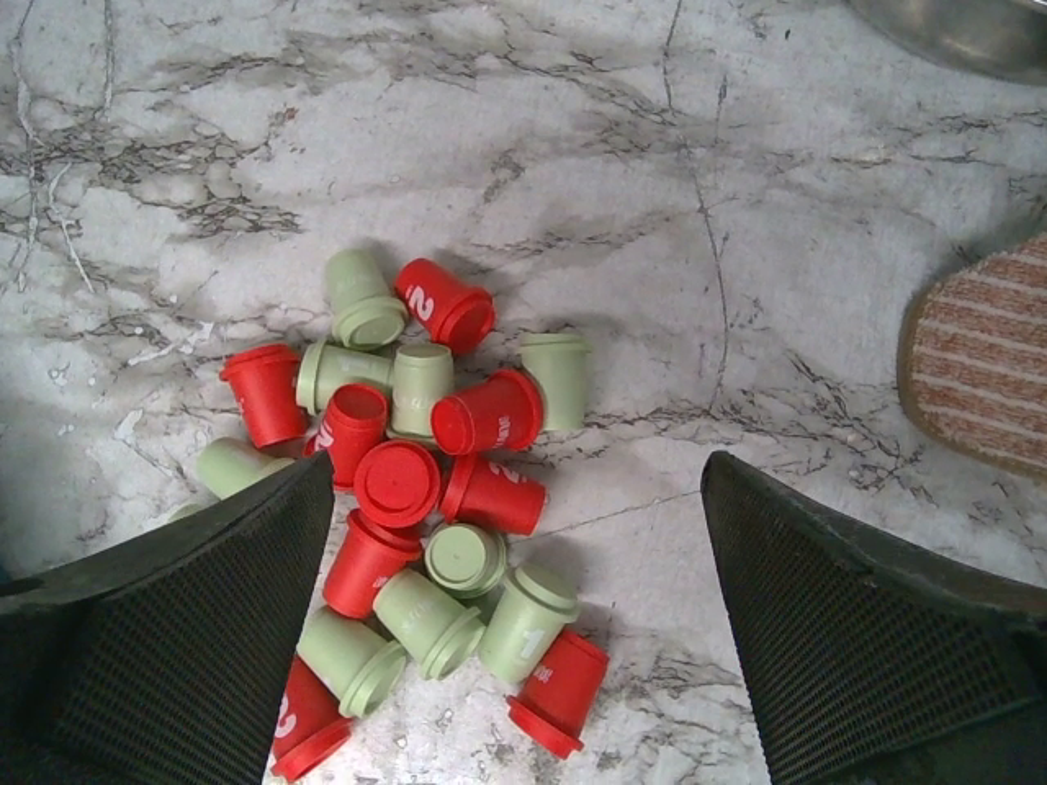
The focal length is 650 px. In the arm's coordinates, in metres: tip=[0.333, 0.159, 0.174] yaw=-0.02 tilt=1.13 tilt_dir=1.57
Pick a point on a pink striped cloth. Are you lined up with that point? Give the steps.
Pink striped cloth: pixel (972, 376)
Spot straight below the gripper: (531, 514)
Offset right in the picture ≈ 0.200 m
Offset up in the picture ≈ 0.060 m
Picture right, in the arm's axes = (cos(yaw), sin(yaw)) = (cos(-0.02), sin(-0.02)) = (1.000, -0.020)
Picture up, in the arm's axes = (-sin(yaw), cos(yaw)) = (0.020, 1.000)
Move = offset right × picture right + offset up × picture up = 0.200 × (1.000, -0.020) + 0.060 × (0.020, 1.000) = (0.201, 0.056) m
Target = tip + move = (0.333, 0.159) + (0.201, 0.056) = (0.534, 0.215) m
Distance to move = √(0.201² + 0.056²) = 0.209 m
Lined up (within 0.02 m)? 0.209 ≥ 0.02, so no
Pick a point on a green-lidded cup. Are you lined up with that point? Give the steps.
Green-lidded cup: pixel (350, 658)
Spot straight below the gripper: (531, 514)
Offset right in the picture ≈ -0.076 m
Offset up in the picture ≈ -0.060 m
Picture right, in the arm's axes = (cos(yaw), sin(yaw)) = (cos(-0.02), sin(-0.02)) = (1.000, -0.020)
Picture up, in the arm's axes = (-sin(yaw), cos(yaw)) = (0.020, 1.000)
Move = offset right × picture right + offset up × picture up = -0.076 × (1.000, -0.020) + (-0.060) × (0.020, 1.000) = (-0.077, -0.058) m
Target = tip + move = (0.333, 0.159) + (-0.077, -0.058) = (0.256, 0.101) m
Distance to move = √((-0.077)² + (-0.058)²) = 0.096 m
Lined up (within 0.02 m)? 0.096 ≥ 0.02, so no
